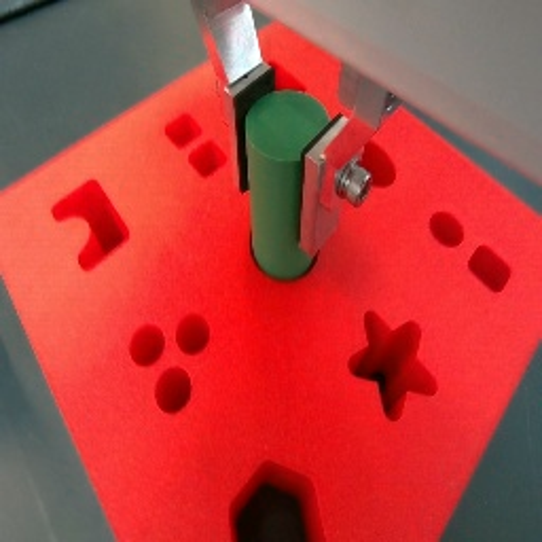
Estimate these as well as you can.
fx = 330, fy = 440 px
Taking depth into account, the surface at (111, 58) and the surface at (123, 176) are 178 mm apart.
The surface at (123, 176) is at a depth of 184 mm.
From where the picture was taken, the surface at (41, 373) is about 187 mm away.
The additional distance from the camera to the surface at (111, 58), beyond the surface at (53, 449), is 136 mm.
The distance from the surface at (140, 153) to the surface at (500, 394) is 202 mm.
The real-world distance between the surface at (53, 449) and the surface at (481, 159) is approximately 335 mm.
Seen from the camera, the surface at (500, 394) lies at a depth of 139 mm.
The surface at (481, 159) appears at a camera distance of 269 mm.
